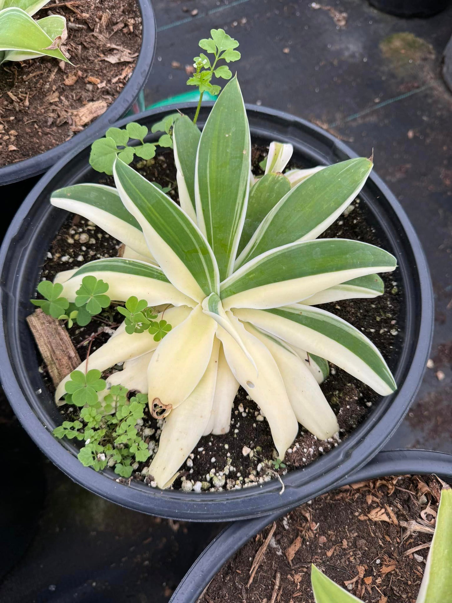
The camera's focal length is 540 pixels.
(1) Need depth of the agave rosette @ (232, 286) from the camera. (in cm)
Solution: 33.8
(2) Need depth of the surface at (366, 215) from the camera. (in cm)
Solution: 41.5
(3) Need depth of the thick succulent leaf @ (223, 175) from the camera. (in cm)
Solution: 33.3
(4) Need depth of the oxalis leaf @ (85, 387) from the camera. (in cm)
Solution: 33.1
(5) Need depth of the surface at (277, 125) from the camera. (in cm)
Solution: 42.8
(6) Need depth of the surface at (116, 89) from the camera. (in cm)
Solution: 45.6
(7) Does the surface at (201, 514) fall at a range of less than 80 cm from the camera? True or false?
Solution: True.
